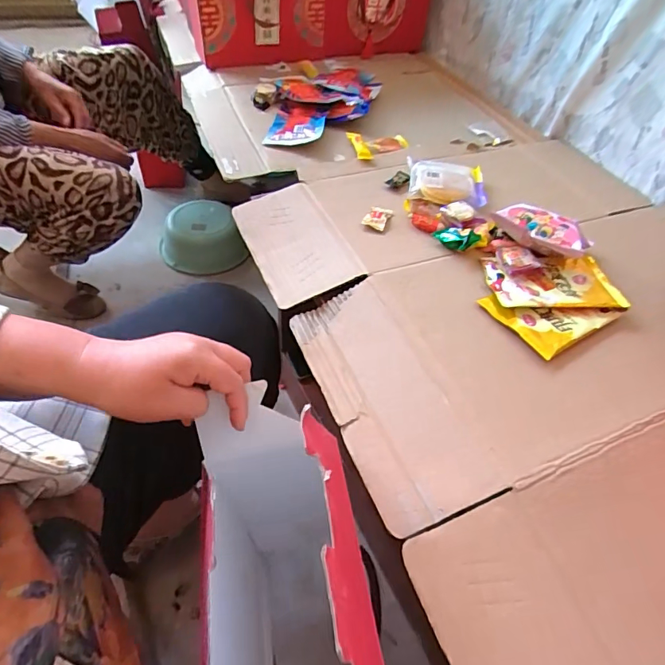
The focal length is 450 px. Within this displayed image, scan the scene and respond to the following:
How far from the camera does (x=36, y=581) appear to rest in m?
0.254

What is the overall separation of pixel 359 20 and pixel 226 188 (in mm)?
586

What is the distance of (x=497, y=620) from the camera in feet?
1.126

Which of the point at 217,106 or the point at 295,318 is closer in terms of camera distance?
the point at 295,318

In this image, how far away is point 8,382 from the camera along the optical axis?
0.315 metres

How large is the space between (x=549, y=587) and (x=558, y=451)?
118 millimetres

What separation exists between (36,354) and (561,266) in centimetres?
58.3

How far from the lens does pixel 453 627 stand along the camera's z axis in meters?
0.340

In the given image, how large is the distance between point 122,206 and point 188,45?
25.50 inches

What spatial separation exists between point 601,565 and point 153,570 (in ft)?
2.116

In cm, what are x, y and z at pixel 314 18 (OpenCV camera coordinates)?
(-3.8, -66.0, 93.9)

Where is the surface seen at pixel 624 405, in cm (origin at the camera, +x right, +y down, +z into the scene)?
(29.8, 7.4, 45.6)

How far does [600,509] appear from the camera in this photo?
0.388m

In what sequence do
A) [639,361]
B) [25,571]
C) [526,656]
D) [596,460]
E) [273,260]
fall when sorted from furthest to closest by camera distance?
[273,260], [639,361], [596,460], [526,656], [25,571]

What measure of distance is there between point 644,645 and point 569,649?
0.058 metres

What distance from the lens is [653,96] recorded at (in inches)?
26.89

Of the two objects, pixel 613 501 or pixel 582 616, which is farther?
pixel 613 501

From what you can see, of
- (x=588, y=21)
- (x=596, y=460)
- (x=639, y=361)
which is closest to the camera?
(x=596, y=460)

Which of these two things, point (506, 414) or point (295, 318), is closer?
point (506, 414)

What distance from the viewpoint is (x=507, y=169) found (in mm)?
751

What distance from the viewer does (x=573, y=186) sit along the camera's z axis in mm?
718

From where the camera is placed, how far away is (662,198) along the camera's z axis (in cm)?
71.9

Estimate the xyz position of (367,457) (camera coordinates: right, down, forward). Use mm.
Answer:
(34, 121, 432)
